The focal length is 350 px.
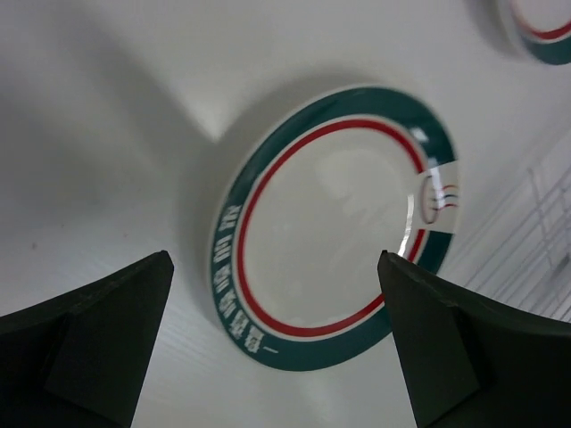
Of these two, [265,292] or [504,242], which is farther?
[504,242]

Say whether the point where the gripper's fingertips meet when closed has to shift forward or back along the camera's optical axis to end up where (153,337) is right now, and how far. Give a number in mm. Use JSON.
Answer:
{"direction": "back", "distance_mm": 22}

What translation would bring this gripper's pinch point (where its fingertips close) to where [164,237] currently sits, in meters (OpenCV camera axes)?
(-0.059, -0.006, 0.036)

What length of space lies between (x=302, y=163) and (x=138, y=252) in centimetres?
10.5

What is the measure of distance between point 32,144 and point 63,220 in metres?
0.035

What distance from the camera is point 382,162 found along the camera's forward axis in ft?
0.792

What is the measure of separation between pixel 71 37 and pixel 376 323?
0.875 ft

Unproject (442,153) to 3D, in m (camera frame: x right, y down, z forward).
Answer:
(0.109, -0.043, 0.247)

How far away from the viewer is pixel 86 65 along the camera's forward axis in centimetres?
14.5

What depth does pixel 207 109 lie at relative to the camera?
17.5 cm

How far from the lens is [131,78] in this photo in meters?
0.154

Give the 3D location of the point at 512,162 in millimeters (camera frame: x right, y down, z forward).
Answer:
(207, -48, 320)

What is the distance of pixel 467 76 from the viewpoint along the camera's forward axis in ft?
0.836

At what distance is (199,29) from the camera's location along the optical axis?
0.161 meters

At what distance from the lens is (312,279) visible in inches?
9.65

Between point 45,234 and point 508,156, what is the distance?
0.353 meters

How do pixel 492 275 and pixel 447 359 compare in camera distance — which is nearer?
pixel 447 359

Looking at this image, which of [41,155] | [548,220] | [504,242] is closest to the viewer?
[41,155]

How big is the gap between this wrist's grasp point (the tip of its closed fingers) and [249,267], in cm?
6.9

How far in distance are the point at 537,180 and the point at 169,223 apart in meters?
0.361

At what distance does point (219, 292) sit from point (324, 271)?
3.28 inches

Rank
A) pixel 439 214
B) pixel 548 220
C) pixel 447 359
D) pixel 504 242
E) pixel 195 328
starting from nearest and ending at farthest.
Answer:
pixel 447 359, pixel 195 328, pixel 439 214, pixel 504 242, pixel 548 220

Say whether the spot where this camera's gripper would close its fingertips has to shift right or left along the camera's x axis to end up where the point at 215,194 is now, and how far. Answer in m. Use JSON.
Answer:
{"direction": "left", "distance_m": 0.033}

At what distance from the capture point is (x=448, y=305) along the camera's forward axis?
8.5 cm

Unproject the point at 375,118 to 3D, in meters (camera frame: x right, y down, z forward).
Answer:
(0.053, -0.059, 0.215)

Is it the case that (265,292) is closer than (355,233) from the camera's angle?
Yes

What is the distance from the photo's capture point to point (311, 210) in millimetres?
226
